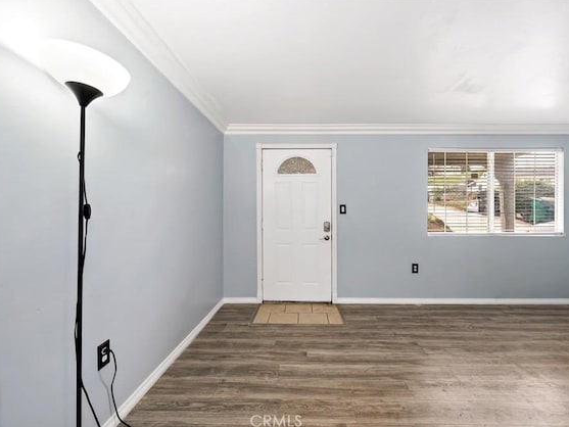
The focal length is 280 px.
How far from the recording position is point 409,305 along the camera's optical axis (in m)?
3.53

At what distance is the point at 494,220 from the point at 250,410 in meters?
3.66

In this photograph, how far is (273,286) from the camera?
3.75m

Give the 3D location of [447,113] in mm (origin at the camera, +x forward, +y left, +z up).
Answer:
(3096, -1842, 1121)

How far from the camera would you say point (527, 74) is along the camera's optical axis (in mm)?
2146

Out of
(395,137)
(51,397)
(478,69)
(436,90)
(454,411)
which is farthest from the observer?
(395,137)

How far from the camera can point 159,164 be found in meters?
2.10

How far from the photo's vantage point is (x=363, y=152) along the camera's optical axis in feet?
11.9

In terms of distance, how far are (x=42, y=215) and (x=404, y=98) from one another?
2853mm

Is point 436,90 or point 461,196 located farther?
point 461,196

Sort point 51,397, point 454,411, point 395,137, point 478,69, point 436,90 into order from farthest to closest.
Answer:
point 395,137
point 436,90
point 478,69
point 454,411
point 51,397

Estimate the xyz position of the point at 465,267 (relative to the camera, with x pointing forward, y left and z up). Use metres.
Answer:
(3.57, -2.35, -0.70)

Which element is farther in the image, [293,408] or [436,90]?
[436,90]

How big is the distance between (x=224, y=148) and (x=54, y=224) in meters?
2.65

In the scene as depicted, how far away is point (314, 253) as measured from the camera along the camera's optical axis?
3.72 m

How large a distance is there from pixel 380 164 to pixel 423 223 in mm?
940

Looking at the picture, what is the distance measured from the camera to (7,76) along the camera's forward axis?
105 cm

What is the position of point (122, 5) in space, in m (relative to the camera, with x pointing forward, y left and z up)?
(1.52, 0.85, 1.09)

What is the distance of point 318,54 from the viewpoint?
1952mm

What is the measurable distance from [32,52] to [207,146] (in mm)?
1992

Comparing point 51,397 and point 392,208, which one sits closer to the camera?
point 51,397

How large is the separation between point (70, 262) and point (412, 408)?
6.74 ft

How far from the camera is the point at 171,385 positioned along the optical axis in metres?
2.01
